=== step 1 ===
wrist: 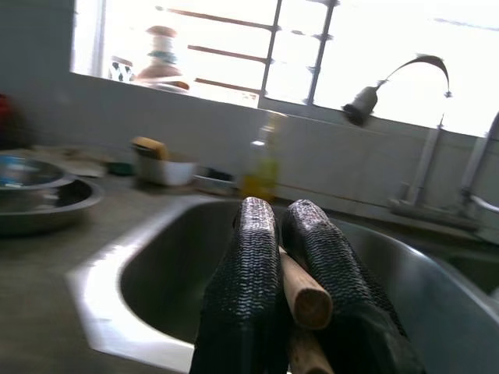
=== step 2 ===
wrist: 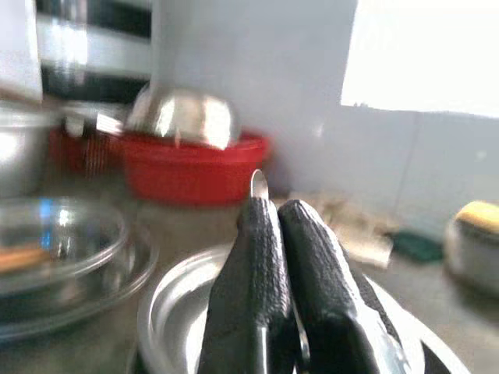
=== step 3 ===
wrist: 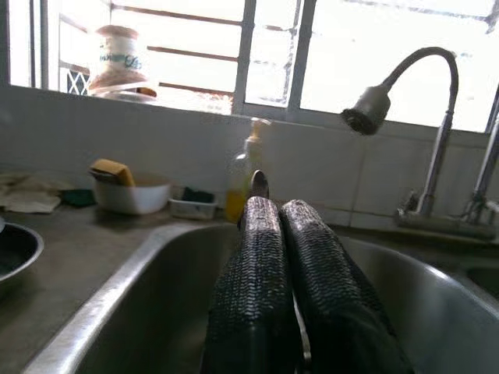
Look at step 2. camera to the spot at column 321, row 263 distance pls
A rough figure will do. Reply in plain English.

From where the picture was taken, the spot at column 321, row 263 is about 6 cm away.

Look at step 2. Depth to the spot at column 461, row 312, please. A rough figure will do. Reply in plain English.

Seen from the camera, the spot at column 461, row 312 lies at a depth of 30 cm.

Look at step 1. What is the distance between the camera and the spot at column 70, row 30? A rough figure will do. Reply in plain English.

The spot at column 70, row 30 is at a depth of 73 cm.

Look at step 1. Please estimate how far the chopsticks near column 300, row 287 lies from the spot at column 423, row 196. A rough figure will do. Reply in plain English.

The direct distance between the chopsticks near column 300, row 287 and the spot at column 423, row 196 works out to 60 cm.

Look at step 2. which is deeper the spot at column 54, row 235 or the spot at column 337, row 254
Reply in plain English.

Of the pair the spot at column 54, row 235 and the spot at column 337, row 254, the one farther out is the spot at column 54, row 235.

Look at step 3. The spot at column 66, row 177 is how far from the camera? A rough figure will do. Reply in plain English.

Looking through the camera, the spot at column 66, row 177 is about 62 cm away.

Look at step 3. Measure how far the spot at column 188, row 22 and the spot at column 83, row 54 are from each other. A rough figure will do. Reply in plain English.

Going straight from the spot at column 188, row 22 to the spot at column 83, row 54 covers 29 cm.

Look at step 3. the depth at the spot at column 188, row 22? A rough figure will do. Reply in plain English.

As far as I can tell, the spot at column 188, row 22 is 87 cm from the camera.

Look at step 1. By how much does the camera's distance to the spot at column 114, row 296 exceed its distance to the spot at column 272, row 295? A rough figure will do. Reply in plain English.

With the spot at column 272, row 295 set to zero depth, the spot at column 114, row 296 sits at 20 cm.

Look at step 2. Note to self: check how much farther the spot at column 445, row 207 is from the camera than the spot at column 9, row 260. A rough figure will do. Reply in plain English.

Along the optical axis, the spot at column 445, row 207 is offset behind the spot at column 9, row 260 by 21 cm.

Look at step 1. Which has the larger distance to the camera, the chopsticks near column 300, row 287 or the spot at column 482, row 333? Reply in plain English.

Of the chopsticks near column 300, row 287 and the spot at column 482, row 333, the one farther from the camera is the spot at column 482, row 333.

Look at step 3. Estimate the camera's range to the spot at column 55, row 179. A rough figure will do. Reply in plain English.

Looking through the camera, the spot at column 55, row 179 is about 63 cm away.

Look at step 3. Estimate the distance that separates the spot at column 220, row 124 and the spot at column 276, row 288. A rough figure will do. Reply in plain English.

In the real scene, the spot at column 220, row 124 and the spot at column 276, row 288 are separated by 55 cm, point to point.

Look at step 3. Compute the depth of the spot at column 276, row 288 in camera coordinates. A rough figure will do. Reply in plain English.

The camera depth at the spot at column 276, row 288 is 6 cm.

